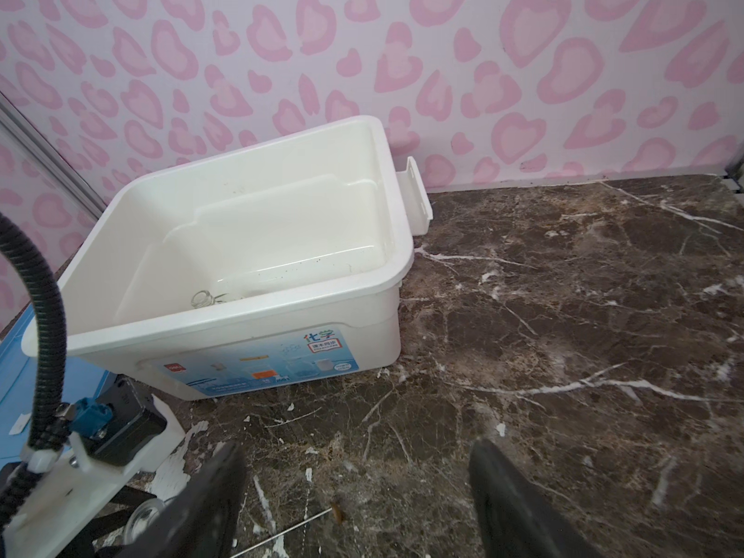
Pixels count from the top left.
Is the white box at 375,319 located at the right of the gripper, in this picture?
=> Yes.
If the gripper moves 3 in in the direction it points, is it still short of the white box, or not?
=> Yes.
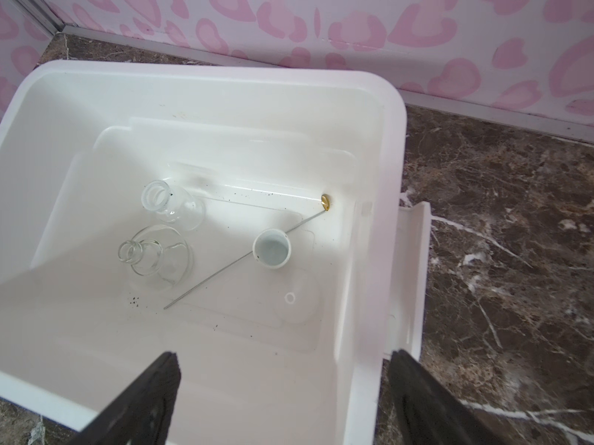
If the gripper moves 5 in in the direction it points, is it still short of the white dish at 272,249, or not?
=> Yes.
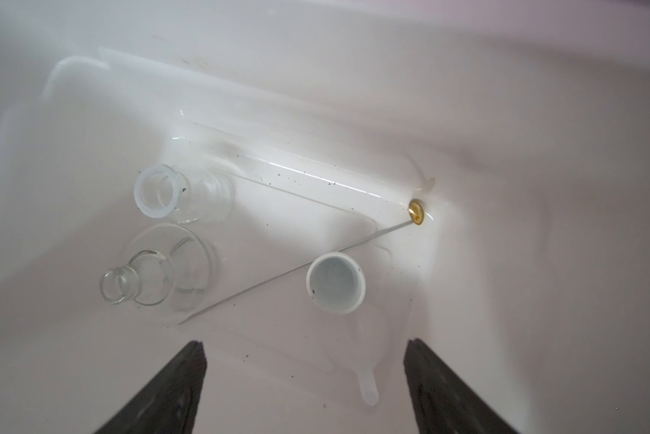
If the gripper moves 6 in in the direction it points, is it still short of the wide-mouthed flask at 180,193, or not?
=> No.
